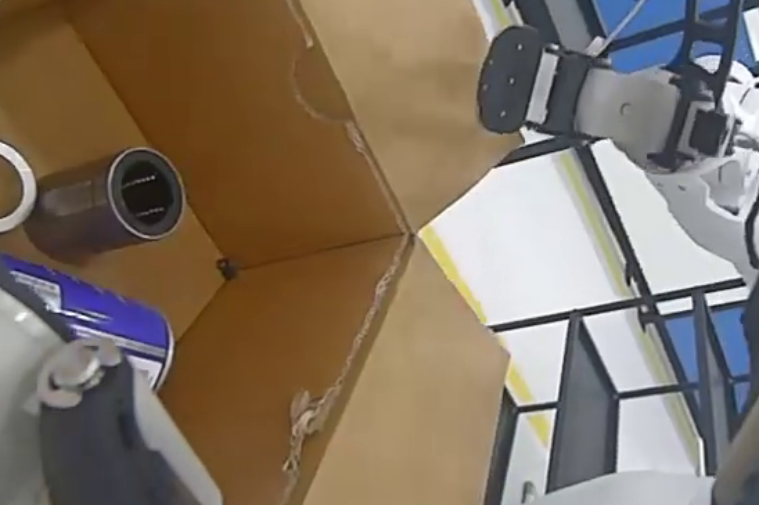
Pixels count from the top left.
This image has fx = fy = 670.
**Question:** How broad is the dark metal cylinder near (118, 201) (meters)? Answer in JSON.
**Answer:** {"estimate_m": 0.046}

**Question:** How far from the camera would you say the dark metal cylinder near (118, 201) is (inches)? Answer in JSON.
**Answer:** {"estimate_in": 13.1}

